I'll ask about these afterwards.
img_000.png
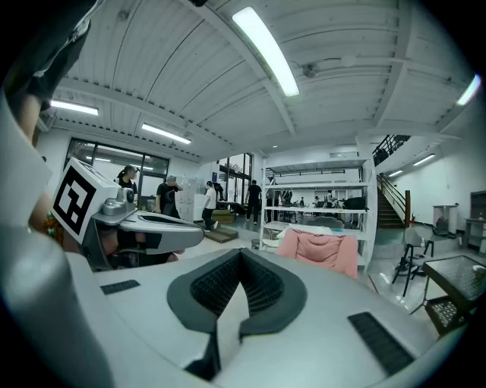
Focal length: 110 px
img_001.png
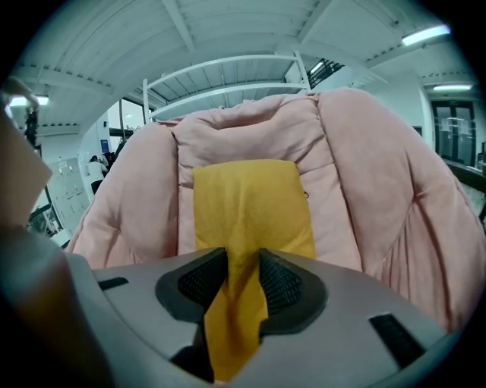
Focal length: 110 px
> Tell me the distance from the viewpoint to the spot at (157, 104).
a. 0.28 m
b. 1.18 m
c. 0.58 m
b
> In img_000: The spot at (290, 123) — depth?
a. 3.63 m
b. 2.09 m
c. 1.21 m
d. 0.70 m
b
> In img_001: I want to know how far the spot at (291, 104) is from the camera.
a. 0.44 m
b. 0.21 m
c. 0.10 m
b
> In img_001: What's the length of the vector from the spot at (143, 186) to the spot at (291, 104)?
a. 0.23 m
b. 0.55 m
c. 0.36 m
c
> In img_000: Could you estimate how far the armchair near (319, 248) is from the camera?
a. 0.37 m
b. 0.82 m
b
